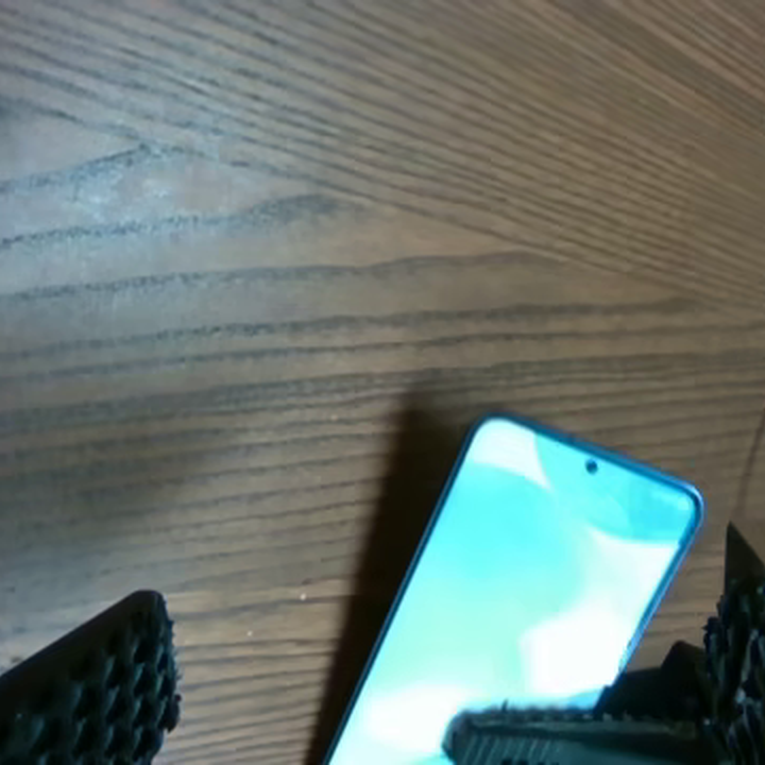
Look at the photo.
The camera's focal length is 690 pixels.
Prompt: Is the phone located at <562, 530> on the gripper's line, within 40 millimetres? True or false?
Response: false

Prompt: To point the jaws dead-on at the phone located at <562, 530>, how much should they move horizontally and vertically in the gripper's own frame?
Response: 42 millimetres to the right, 60 millimetres down

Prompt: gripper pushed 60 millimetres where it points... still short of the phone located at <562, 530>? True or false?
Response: true

